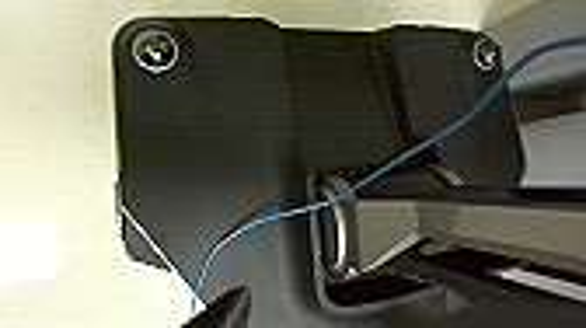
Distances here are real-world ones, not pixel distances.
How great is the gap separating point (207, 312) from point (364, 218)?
0.748ft

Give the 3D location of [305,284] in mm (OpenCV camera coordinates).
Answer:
(15, 145, 380)

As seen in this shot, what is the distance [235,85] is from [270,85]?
0.047 meters

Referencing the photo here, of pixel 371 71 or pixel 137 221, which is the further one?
pixel 371 71

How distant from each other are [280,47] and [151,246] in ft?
1.021

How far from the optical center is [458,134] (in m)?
0.519

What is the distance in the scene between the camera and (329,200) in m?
0.354

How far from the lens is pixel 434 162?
49.1cm

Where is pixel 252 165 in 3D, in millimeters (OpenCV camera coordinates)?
(-52, 2, 408)

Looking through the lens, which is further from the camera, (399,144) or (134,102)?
(399,144)

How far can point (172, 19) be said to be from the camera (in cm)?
41.4

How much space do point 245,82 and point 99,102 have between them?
38.7 cm

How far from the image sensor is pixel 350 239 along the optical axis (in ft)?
1.101

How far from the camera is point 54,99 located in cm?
61.4

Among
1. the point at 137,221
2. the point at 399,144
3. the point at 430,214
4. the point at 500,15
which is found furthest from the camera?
the point at 500,15

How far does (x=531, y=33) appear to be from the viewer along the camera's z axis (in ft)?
2.521

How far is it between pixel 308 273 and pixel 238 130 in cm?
20.0

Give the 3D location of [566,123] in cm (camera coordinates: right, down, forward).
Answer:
(60.5, -8.9, 69.7)

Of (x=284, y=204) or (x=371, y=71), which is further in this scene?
(x=371, y=71)

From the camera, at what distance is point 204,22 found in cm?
42.4

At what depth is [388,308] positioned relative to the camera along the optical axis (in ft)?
1.325

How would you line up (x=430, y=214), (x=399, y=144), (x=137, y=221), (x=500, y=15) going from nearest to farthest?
(x=430, y=214)
(x=137, y=221)
(x=399, y=144)
(x=500, y=15)

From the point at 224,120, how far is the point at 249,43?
0.380 ft
